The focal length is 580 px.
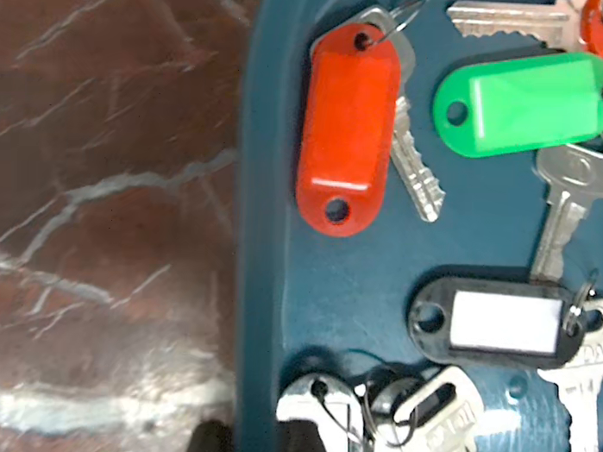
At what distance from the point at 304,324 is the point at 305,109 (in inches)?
2.00

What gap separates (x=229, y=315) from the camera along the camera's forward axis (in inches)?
6.09

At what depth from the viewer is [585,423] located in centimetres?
17.6

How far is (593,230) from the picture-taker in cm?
16.5

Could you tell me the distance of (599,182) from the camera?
0.161m

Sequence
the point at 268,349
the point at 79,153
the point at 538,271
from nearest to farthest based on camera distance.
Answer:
the point at 268,349 < the point at 79,153 < the point at 538,271

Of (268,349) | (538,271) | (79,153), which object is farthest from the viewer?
(538,271)

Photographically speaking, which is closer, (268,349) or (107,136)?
(268,349)

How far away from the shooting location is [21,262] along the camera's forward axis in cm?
14.0

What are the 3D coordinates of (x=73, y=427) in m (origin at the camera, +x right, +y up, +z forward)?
(-0.058, -0.047, 0.153)

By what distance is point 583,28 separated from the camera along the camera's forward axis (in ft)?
0.490

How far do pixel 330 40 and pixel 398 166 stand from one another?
0.035 meters

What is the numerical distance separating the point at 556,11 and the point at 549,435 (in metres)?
0.107

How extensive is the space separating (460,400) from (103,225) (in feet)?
0.331

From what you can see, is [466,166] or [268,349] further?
[466,166]

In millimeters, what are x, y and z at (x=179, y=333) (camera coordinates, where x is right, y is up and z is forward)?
(-32, -25, 153)

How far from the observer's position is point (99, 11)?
129mm

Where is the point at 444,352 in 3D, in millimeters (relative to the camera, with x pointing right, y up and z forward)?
(36, -29, 160)

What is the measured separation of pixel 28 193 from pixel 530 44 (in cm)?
13.1

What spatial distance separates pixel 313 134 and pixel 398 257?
1.53 inches

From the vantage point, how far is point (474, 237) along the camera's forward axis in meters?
0.158

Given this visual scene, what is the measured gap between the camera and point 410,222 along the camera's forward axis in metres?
0.154
